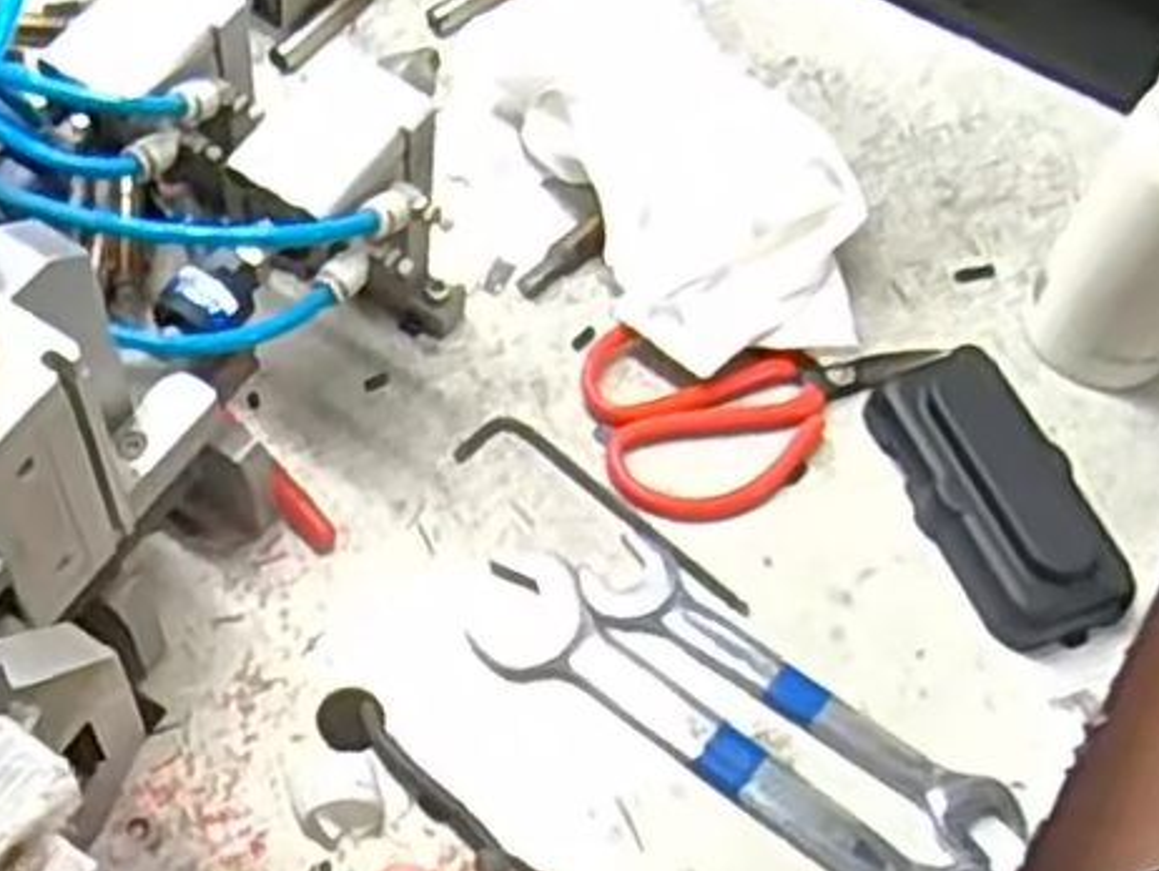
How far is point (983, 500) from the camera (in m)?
0.538
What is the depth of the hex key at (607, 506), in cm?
55.6
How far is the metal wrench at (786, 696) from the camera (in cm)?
52.3
